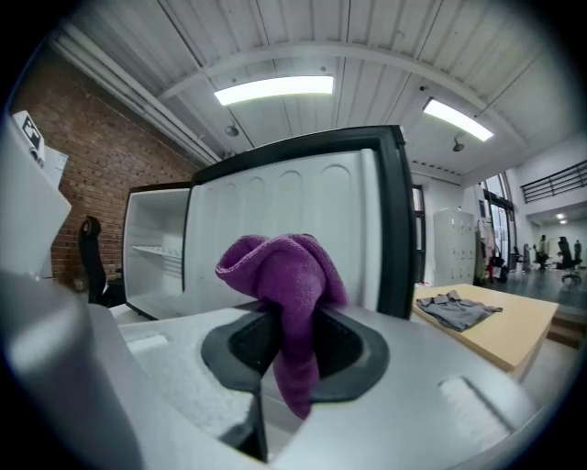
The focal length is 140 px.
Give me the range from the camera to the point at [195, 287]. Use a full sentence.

In camera coordinates, the point at [195, 287] has a depth of 24.1 cm.

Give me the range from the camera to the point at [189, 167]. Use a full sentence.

In camera coordinates, the point at [189, 167] has a depth of 192.0 cm.

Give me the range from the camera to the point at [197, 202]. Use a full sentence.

In camera coordinates, the point at [197, 202] has a depth of 25.5 cm.

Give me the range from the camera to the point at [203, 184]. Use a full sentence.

In camera coordinates, the point at [203, 184] has a depth of 26.2 cm.

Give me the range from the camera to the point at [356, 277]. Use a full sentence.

In camera coordinates, the point at [356, 277] has a depth of 13.4 cm.

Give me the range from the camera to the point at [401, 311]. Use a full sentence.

In camera coordinates, the point at [401, 311] has a depth of 10.5 cm.

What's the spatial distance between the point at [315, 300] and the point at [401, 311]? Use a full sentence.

The distance of the point at [315, 300] from the point at [401, 311] is about 9.6 cm.

